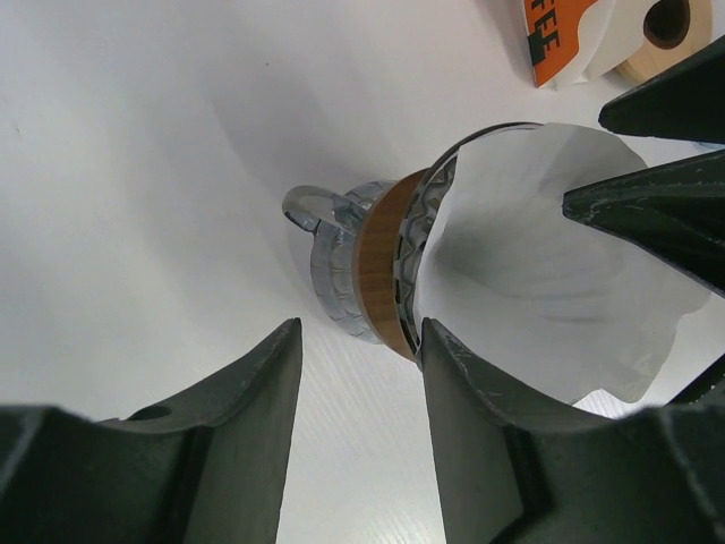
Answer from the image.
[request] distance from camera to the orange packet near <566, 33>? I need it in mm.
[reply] 314 mm
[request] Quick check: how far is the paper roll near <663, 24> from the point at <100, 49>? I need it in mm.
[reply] 441 mm
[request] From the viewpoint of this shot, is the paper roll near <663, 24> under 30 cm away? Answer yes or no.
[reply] no
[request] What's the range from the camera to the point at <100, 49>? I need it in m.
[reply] 0.254 m
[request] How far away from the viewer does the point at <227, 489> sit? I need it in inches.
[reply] 2.8 in
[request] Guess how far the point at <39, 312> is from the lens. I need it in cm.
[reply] 24.8 cm
